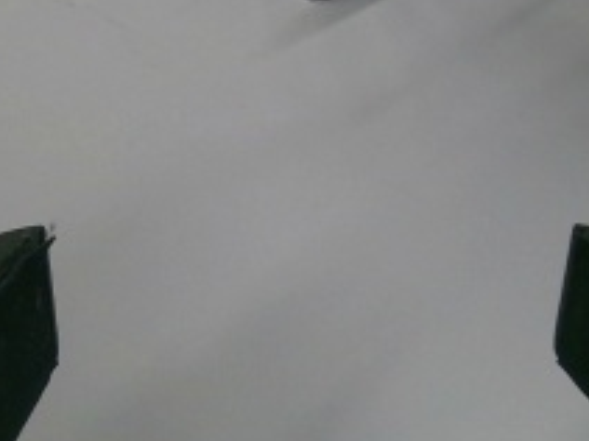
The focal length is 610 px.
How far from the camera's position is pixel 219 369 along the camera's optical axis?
19.8 cm

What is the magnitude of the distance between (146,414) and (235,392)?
2.9 centimetres

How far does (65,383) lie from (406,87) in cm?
20.0

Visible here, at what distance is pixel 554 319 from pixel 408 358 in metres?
0.056

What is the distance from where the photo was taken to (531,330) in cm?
21.7

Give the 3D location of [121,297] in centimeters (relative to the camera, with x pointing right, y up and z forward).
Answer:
(-6.2, -2.7, 21.2)

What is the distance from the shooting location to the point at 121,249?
224mm

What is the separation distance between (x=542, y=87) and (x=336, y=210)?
0.131 meters

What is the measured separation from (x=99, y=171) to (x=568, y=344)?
198mm

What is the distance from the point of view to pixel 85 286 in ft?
0.701

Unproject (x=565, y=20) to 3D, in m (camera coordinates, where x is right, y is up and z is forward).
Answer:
(0.144, 0.107, 0.337)

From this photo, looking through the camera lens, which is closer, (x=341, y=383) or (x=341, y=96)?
(x=341, y=383)

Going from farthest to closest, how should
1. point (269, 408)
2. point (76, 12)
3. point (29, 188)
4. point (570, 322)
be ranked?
point (76, 12) > point (29, 188) > point (269, 408) > point (570, 322)

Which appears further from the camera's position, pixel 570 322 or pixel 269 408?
pixel 269 408

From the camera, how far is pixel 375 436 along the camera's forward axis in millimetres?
189

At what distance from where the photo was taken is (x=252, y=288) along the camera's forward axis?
21.8 centimetres

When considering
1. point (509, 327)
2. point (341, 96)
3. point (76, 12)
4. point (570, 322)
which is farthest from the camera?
point (76, 12)

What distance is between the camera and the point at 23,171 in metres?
0.245

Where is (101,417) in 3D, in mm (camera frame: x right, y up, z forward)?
(-61, -62, 185)

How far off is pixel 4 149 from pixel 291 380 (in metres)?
0.158

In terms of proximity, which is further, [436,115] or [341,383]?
[436,115]

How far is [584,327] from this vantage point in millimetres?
94

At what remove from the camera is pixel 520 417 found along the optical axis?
19.7 centimetres
